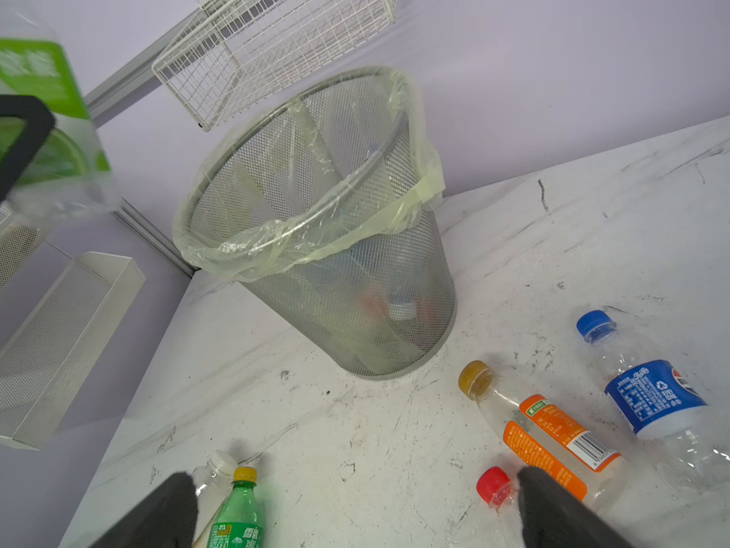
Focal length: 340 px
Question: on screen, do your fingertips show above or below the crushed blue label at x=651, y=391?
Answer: The fingertips appear below the crushed blue label at x=651, y=391 in the picture.

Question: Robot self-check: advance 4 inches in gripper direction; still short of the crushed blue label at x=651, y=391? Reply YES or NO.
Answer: YES

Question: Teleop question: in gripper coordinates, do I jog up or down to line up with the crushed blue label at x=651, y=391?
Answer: To aim directly at the crushed blue label at x=651, y=391, the end effector must shift, in its own frame, down.

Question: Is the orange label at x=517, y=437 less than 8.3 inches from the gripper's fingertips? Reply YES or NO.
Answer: NO

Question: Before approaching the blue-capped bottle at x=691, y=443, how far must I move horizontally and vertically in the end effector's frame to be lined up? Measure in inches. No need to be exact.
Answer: To center the blue-capped bottle at x=691, y=443 on the tool axis, the gripper moves 10 inches to the right and 5 inches down.

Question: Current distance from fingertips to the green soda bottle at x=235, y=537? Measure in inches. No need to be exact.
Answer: The fingertips are 15 inches from the green soda bottle at x=235, y=537.

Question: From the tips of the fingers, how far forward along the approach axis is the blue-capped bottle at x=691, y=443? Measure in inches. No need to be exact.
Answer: 5 inches forward.

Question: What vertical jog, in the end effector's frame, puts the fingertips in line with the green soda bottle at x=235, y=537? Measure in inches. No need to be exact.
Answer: In the gripper's own frame, the vertical correction needed to align with the green soda bottle at x=235, y=537 is 13 inches down.

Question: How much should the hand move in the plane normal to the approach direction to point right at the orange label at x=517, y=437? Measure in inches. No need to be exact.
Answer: The in-plane displacement from the gripper axis to the orange label at x=517, y=437 amounts to 6 inches to the right and 7 inches down.

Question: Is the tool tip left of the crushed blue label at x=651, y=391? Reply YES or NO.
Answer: YES

